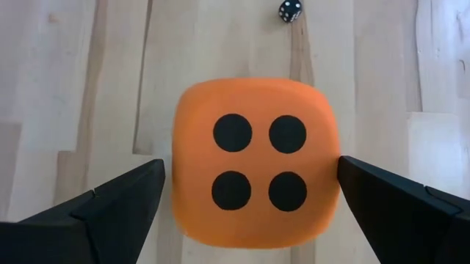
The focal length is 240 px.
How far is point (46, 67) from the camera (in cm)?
19.0
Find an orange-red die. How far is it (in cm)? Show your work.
Pixel: (257, 145)
Edge pixels: (254, 247), (257, 78)
Apparent size = √((257 - 254)² + (247 - 78)²) = 169 px
Actual size ≈ 7.6 cm
Distance = focal length × actual size / apparent size = 240 × 7.6 / 169 = 10.8 cm
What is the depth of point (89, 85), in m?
0.190
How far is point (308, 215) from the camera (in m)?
0.105
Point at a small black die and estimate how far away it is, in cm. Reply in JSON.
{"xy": [286, 12], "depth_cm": 19.1}
